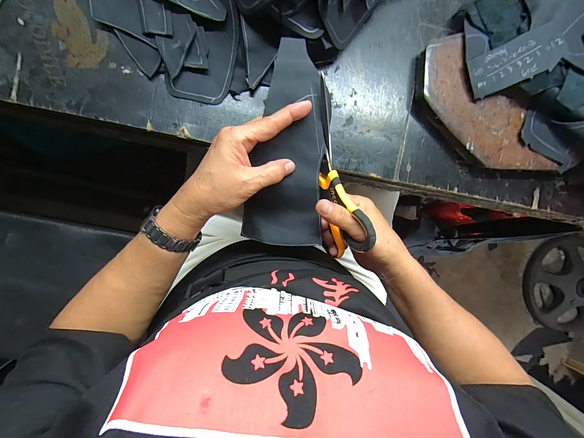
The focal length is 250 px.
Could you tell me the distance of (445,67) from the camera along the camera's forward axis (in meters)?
0.312

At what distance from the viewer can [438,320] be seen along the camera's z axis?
0.921 feet

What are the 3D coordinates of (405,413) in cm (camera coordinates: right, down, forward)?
(7.0, 12.1, 15.4)

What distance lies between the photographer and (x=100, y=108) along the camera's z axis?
26.7 cm

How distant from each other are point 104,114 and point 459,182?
17.52 inches

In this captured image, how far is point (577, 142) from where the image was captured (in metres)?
0.326

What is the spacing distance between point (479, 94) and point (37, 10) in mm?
502

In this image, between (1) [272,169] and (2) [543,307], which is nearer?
(1) [272,169]

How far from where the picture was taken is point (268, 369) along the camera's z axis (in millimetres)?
162

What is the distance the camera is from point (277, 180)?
249 mm

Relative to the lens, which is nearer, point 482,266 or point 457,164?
point 457,164

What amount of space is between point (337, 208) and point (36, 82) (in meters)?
0.339

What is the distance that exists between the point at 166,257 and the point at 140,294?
4.7cm

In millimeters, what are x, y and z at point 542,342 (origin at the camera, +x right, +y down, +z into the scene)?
(1227, 600, 1213)

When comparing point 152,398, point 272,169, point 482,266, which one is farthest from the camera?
point 482,266

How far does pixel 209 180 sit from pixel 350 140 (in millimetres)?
188

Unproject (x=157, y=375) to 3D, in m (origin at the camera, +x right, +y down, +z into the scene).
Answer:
(-0.080, 0.092, 0.147)

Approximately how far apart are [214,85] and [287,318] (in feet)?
0.858

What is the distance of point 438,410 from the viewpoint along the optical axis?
0.157 metres

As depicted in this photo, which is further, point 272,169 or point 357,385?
point 272,169

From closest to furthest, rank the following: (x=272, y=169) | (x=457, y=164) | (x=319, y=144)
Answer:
(x=272, y=169) → (x=319, y=144) → (x=457, y=164)

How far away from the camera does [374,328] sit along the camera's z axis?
20.2cm

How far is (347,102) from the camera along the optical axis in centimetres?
31.4
